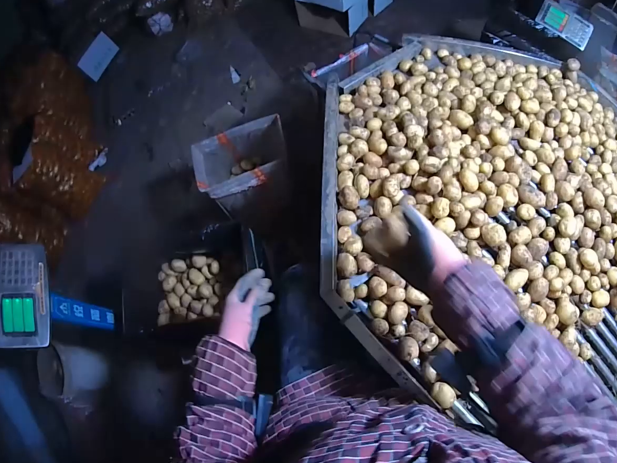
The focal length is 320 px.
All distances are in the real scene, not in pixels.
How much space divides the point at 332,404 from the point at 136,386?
54.48 inches

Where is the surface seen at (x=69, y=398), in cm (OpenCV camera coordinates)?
(-113.3, 75.2, 102.8)

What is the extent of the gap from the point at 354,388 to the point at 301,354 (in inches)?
4.33

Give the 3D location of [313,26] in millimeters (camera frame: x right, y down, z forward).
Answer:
(-6, -1320, 1792)

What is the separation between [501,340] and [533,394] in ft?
0.239

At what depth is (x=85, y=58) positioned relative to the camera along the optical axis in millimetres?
1604

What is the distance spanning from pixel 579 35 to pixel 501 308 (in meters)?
1.413

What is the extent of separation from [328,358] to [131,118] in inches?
75.96

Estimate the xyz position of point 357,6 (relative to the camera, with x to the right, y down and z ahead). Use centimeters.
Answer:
(24.5, -134.1, 157.0)

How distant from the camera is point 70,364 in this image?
1.070 meters

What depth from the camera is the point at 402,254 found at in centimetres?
42.9

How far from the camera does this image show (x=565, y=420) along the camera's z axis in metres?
0.195

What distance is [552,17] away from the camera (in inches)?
33.37

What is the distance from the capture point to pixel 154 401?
1.378 meters

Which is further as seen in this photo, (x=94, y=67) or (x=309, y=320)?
(x=94, y=67)

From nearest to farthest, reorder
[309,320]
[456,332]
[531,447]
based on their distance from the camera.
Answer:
[531,447]
[456,332]
[309,320]

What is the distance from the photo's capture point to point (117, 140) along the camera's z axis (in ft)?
5.647

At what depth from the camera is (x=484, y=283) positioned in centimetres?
31.6

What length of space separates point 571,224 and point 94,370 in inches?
71.35

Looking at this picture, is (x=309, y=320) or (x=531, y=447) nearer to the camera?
(x=531, y=447)

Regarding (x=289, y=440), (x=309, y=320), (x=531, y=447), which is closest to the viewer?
(x=531, y=447)

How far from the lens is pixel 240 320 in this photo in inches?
18.10
